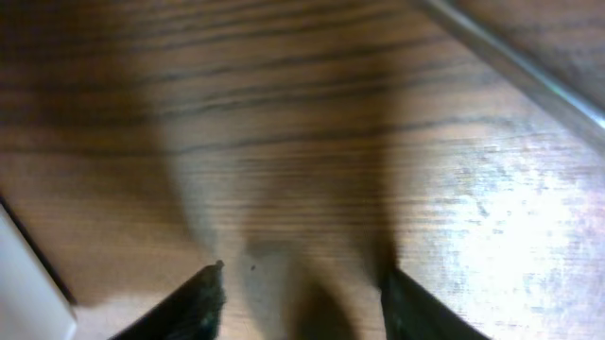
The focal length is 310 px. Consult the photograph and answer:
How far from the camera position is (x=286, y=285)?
10.8 centimetres

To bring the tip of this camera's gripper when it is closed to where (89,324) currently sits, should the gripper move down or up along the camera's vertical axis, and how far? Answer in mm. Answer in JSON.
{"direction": "down", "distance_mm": 43}

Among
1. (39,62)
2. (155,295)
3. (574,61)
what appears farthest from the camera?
(155,295)

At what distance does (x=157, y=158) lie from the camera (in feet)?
0.31

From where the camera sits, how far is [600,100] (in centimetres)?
6.3

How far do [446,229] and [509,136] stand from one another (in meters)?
0.03

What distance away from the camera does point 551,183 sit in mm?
73

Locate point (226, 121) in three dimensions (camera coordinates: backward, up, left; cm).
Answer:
(-8.3, 1.3, 2.0)

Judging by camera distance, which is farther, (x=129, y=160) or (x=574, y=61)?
(x=129, y=160)

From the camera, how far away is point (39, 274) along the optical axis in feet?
0.41

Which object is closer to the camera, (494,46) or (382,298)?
(494,46)

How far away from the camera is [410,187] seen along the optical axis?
8.1cm

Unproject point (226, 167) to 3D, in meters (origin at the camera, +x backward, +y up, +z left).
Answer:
(-0.090, 0.000, 0.021)

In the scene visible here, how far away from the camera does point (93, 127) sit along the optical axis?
9.3cm

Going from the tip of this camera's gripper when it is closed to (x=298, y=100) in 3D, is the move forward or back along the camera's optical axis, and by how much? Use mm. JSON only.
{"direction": "back", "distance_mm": 19}

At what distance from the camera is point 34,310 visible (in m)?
0.12

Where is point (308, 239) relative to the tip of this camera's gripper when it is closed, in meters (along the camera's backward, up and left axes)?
(-0.002, 0.013, -0.003)

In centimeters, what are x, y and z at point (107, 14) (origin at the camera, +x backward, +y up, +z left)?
(-7.5, 3.8, 4.8)

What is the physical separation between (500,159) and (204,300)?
0.08 metres

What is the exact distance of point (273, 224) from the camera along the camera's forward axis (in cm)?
9.6

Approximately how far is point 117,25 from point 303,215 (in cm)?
7.1

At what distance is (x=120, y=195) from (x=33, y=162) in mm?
33

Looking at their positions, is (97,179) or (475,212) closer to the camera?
(475,212)

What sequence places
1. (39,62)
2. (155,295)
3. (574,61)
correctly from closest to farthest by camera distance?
(574,61)
(39,62)
(155,295)

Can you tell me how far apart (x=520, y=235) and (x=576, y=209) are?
0.01 meters

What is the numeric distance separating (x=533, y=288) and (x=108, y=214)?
14.0 centimetres

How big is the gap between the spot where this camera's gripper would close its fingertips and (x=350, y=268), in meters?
0.02
